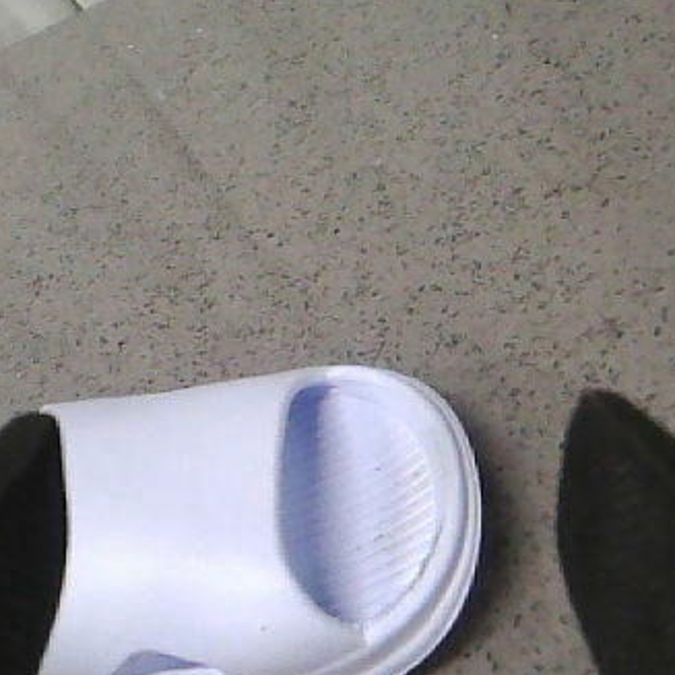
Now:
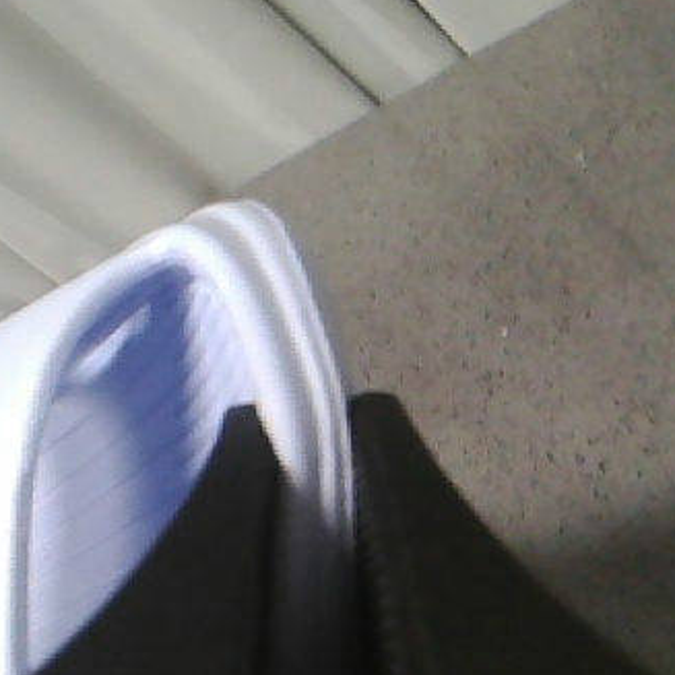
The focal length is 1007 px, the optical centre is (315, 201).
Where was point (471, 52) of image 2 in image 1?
[86, 7]
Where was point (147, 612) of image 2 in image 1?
on the gripper
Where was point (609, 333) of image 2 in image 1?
[153, 234]
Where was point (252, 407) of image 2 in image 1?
moved
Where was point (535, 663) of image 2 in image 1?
on the gripper
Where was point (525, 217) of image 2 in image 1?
[103, 144]
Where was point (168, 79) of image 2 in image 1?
out of view
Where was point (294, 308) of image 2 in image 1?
moved
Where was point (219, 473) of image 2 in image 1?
on the gripper
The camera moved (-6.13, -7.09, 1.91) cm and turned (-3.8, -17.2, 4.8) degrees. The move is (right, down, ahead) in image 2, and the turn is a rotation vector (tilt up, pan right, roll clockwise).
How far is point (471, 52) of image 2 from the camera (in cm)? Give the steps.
Same point in image 1: (86, 7)
Lens distortion: small
With the camera's turn undone = (86, 7) rotated by (3.8, 17.2, -4.8) degrees = (373, -51)
Shift in y = -51 - 52 = -103 px
Pixels from centre = -51 - 201 = -252 px
Depth = (focal length * move down - pixels from centre * move ahead) / shift = (1007 * (-7.09) - (-252) * 1.91) / (-103) = (-7139.63 - (-481.32)) / (-103) = -6658.31 / (-103) = 64.6 cm
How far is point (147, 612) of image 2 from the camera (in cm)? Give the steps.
Same point in image 1: it moves with the camera, so can't triangulate
Depth ~ 7.4 cm
